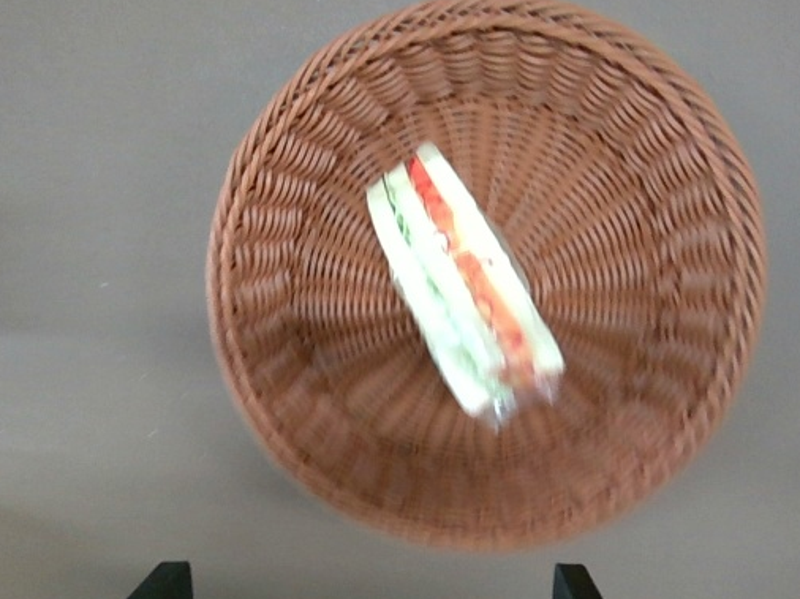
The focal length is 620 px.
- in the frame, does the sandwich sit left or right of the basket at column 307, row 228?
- right
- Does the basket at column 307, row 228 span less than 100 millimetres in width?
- no
